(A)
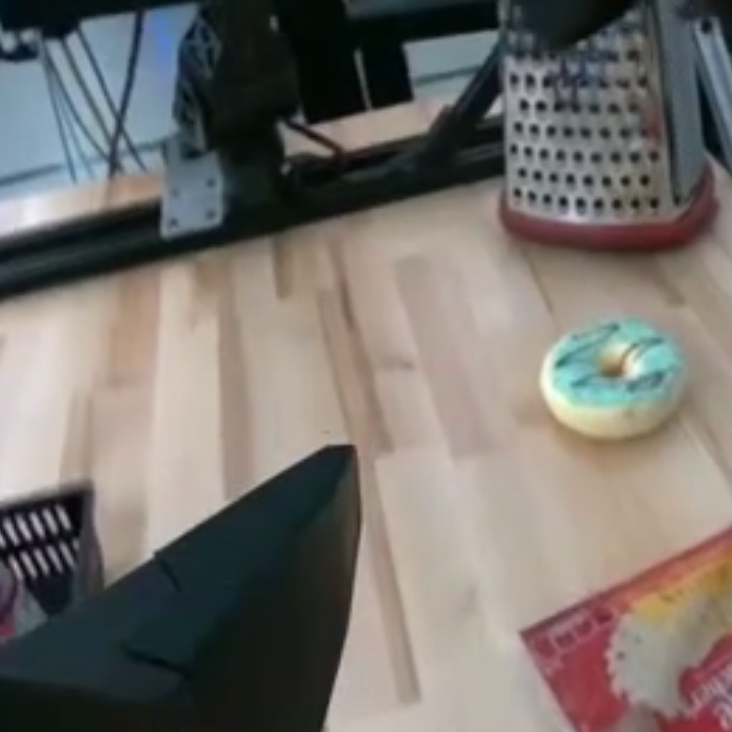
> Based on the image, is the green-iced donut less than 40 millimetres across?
no
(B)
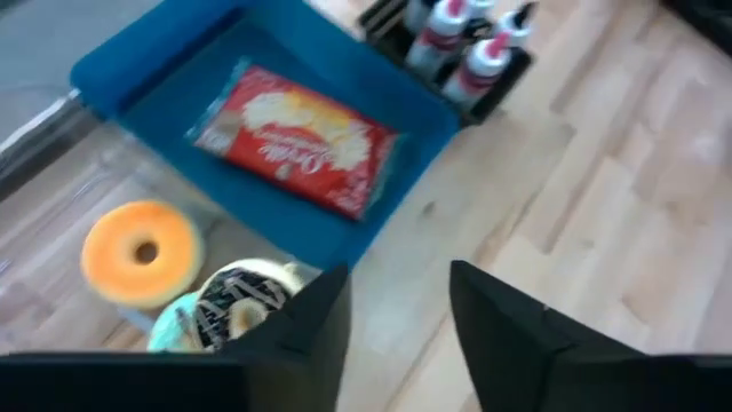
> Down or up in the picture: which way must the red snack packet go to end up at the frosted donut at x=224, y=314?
down
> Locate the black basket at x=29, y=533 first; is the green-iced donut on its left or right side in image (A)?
right
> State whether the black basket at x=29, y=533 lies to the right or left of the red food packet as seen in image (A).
left
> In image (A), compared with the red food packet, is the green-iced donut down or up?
up
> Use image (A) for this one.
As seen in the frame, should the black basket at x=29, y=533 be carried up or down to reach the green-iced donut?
up
